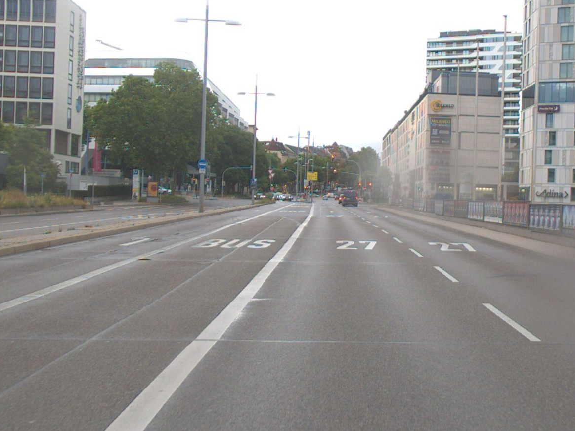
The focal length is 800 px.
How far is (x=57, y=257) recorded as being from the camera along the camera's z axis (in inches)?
728

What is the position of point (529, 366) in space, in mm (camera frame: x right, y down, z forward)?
(2169, 1296, 7037)

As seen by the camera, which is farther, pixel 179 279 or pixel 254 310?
pixel 179 279

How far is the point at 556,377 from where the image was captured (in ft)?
21.7

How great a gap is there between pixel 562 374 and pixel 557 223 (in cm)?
1842

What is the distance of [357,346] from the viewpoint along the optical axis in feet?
26.7

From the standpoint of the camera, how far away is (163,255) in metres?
19.6

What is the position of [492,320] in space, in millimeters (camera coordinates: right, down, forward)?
(2510, 1233, 9663)

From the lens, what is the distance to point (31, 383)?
663 centimetres

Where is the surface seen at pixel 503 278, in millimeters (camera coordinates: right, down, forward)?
(4036, 1126, 14655)

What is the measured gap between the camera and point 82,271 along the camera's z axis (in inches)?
618

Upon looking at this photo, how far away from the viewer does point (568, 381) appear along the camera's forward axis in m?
6.51

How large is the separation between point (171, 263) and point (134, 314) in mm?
7085

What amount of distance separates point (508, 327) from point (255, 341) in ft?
9.78

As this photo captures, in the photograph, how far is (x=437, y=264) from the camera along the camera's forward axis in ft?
57.1

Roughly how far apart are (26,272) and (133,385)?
9.69 meters

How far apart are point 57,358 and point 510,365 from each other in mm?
4158

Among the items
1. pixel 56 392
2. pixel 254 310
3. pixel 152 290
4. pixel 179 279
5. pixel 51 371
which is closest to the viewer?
pixel 56 392

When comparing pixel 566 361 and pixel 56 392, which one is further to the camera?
pixel 566 361

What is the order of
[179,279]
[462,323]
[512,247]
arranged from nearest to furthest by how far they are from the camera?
[462,323], [179,279], [512,247]

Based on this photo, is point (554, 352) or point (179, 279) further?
point (179, 279)

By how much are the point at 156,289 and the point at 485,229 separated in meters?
22.1

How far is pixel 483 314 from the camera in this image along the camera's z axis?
10151 mm
